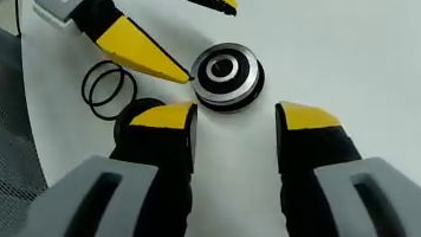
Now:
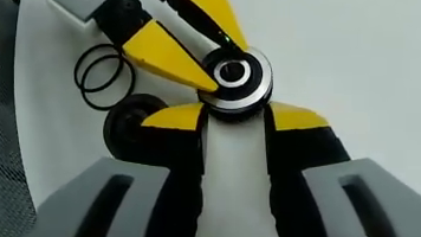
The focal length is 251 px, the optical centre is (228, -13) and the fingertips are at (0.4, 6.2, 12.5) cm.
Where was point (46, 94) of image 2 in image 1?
[59, 114]
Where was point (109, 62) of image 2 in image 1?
[112, 75]
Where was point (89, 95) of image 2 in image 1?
[97, 108]
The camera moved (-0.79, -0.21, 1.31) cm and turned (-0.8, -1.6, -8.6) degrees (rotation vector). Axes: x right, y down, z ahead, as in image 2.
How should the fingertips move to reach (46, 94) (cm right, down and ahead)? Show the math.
In image 1: (59, 114)
Lens distortion: significant, but it mostly cancels in the depth
Corrected for the turn = (59, 114) rotated by (0.8, 1.6, 8.6) degrees = (54, 82)
Disparity in y = 82 − 94 = -12 px
Pixels from centre = 82 − (-13) = 95 px
Depth = (focal length × move down − pixels from centre × move ahead) / disparity = (251 × (-0.21) − 95 × 1.31) / (-12) = (-52.71 − 124.45) / (-12) = -177.16 / (-12) = 14.8 cm
Right of the camera ≈ -14.6 cm
Down from the camera ≈ 8.6 cm
Offset = (right, down, depth) − fingertips = (-14.6, 8.6, 14.8) − (0.4, 6.2, 12.5) = (-15.0, 2.4, 2.3) cm
Would the fingertips close on that exact spot? no
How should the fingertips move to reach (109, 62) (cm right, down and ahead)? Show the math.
In image 1: (112, 75)
Lens distortion: too large to triangulate
Estimated depth ≈ 16.4 cm
Right of the camera ≈ -8.8 cm
Down from the camera ≈ 5.5 cm
Offset = (right, down, depth) − fingertips = (-8.8, 5.5, 16.4) − (0.4, 6.2, 12.5) = (-9.2, -0.7, 3.9) cm
Would the fingertips close on that exact spot? no
